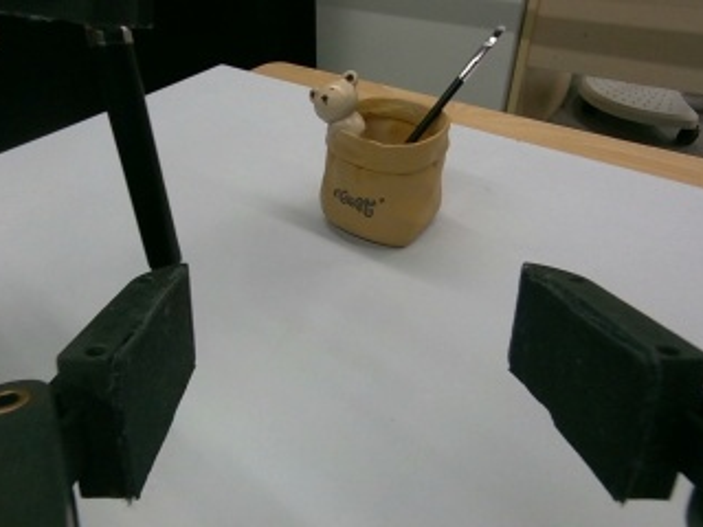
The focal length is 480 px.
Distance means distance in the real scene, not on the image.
Now find how far the point at x=609, y=135 is from the point at x=363, y=75. Reply in plain English.
=> The distance from the point at x=363, y=75 to the point at x=609, y=135 is 897 mm.
need distance the point at x=75, y=95 to the point at x=598, y=23
Reply in plain English.
=> The segment joining the point at x=75, y=95 and the point at x=598, y=23 has a length of 1301 mm.
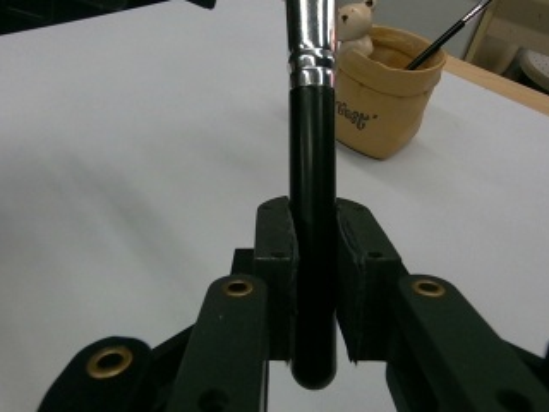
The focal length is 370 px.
Now find how far the point at x=100, y=67 is from the point at x=0, y=266. Reply in plain English.
=> The distance from the point at x=0, y=266 to the point at x=100, y=67 is 242 mm.
need distance the point at x=2, y=83 to the point at x=314, y=129
Reply in plain English.
=> The segment joining the point at x=2, y=83 and the point at x=314, y=129 has a length of 386 mm.
